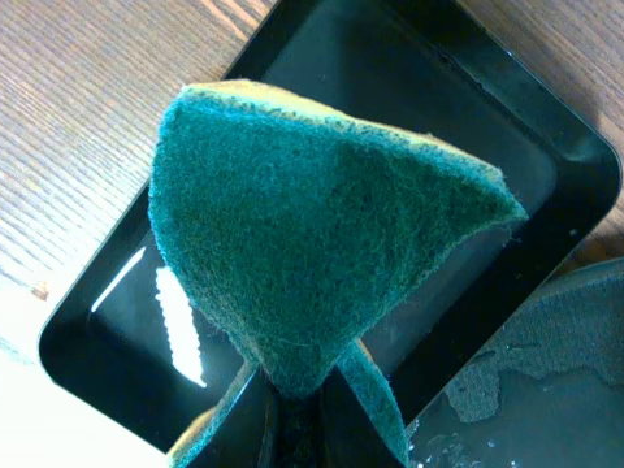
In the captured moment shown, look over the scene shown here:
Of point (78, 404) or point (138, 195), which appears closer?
point (138, 195)

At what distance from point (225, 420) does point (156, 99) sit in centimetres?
20.9

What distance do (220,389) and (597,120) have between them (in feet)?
0.91

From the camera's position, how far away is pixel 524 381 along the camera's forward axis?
0.901 feet

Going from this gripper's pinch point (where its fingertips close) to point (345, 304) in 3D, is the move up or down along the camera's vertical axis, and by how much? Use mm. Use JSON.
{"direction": "up", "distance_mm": 21}

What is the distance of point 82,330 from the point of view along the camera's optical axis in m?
0.24

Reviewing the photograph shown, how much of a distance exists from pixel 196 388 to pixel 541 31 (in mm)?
291

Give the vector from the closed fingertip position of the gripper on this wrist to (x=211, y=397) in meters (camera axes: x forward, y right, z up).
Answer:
(0.172, -0.060, -0.070)

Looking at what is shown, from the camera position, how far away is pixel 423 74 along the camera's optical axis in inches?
9.24

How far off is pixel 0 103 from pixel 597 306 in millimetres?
372

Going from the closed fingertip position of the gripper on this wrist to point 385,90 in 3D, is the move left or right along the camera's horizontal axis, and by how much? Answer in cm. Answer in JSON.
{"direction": "right", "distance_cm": 4.5}

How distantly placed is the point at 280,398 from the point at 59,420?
263 mm

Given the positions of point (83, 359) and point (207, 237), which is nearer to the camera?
point (207, 237)

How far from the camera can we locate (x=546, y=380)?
27.5 cm

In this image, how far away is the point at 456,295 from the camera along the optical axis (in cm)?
26.0

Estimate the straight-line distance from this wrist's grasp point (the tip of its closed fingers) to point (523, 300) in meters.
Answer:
0.17

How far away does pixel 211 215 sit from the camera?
0.08 meters

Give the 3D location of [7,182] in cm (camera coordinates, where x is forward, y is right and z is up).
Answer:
(23.6, -17.7, 3.0)

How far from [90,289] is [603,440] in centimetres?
33.9

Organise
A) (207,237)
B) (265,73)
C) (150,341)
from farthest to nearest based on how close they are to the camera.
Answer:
(150,341)
(265,73)
(207,237)

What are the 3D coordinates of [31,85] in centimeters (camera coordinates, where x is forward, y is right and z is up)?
(22.7, -15.6, 8.3)

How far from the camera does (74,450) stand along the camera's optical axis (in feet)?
0.89

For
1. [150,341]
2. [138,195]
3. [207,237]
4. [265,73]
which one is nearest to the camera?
[207,237]

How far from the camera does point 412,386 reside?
0.25 meters

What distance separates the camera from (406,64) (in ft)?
0.77

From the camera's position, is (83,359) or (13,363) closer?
(83,359)

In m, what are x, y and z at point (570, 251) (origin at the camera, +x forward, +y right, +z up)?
(0.215, 0.129, -0.009)
